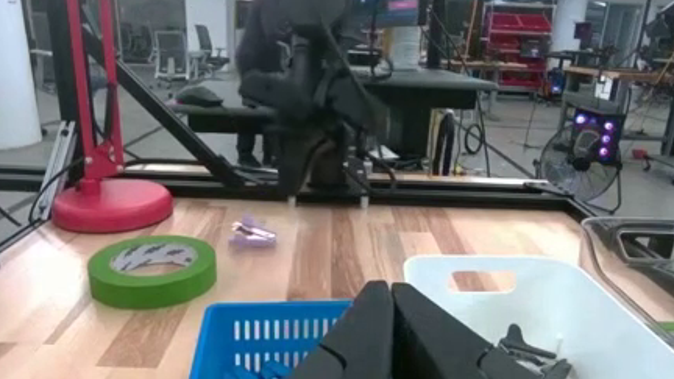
need distance the point at column 303, row 162 to the point at column 649, row 166
A: 698.8 cm
B: 277.6 cm
C: 1108.8 cm
D: 440.4 cm
Answer: D
What's the camera depth reading for the point at column 649, row 166?
A: 278.0 cm
B: 409.4 cm
C: 188.7 cm
Answer: B
Is the point at column 478, row 5 farther from the camera than the point at column 295, row 75, or is it the other way around?
A: the point at column 295, row 75
B: the point at column 478, row 5
Answer: B
